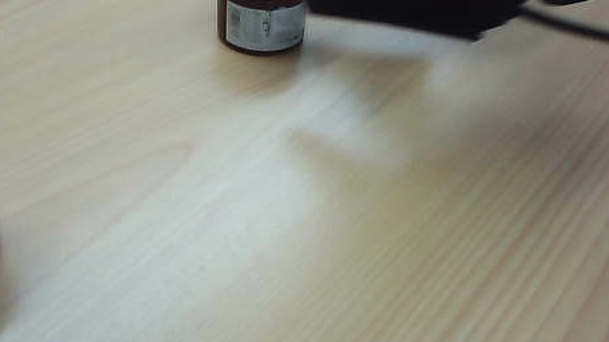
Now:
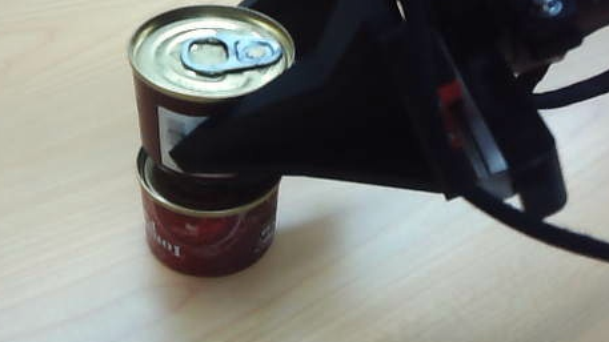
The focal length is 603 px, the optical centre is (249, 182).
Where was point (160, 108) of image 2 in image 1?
moved
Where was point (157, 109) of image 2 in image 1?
moved
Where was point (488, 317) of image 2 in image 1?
[213, 283]
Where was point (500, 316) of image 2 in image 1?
[225, 280]
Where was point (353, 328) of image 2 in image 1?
[81, 325]
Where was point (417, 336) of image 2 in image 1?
[145, 317]
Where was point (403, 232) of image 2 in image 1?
[136, 219]
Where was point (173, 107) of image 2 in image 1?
moved
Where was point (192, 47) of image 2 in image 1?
moved
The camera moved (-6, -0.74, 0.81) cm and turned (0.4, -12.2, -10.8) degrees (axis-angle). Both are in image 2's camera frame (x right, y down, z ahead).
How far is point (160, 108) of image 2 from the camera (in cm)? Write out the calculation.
In image 1: it moved, so can't triangulate
Depth by eye ≈ 18.9 cm
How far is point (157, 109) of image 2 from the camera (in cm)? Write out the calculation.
In image 1: it moved, so can't triangulate
Depth by eye ≈ 19.0 cm
